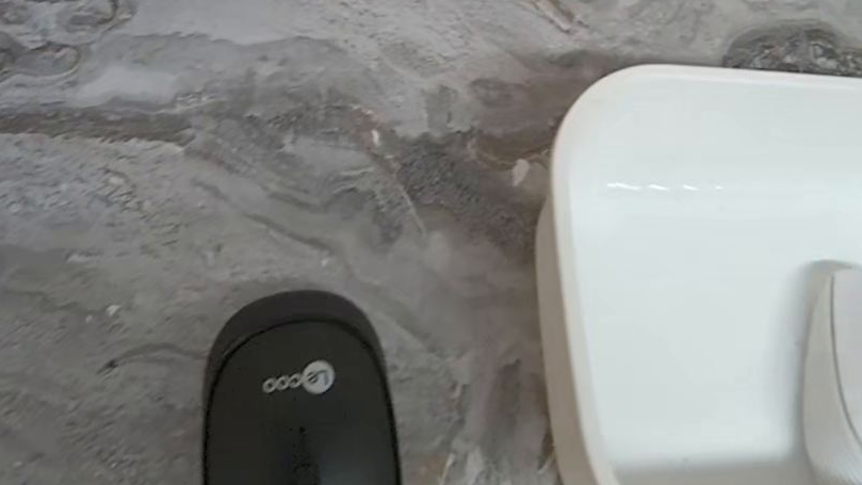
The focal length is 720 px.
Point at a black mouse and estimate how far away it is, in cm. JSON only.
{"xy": [299, 418], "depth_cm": 21.3}
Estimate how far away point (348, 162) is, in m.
0.285
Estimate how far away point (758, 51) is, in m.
0.361
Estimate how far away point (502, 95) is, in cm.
31.4
